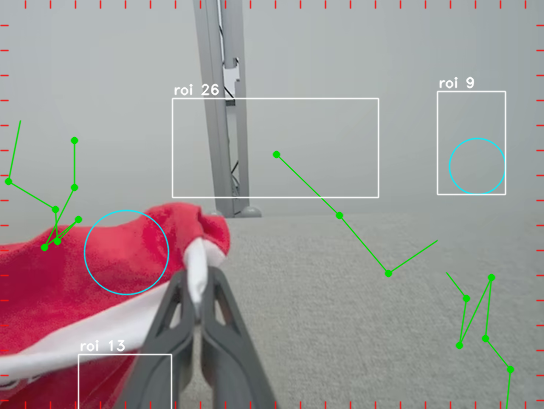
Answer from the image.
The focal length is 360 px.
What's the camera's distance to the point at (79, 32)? roughly 572mm
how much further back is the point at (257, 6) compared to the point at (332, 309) roughly 324mm
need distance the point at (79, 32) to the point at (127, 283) roughly 619mm
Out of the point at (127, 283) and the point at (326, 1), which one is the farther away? the point at (326, 1)
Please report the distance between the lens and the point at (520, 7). roughly 599mm
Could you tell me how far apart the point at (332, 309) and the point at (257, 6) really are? roughly 497mm
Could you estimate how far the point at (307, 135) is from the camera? roughly 672mm
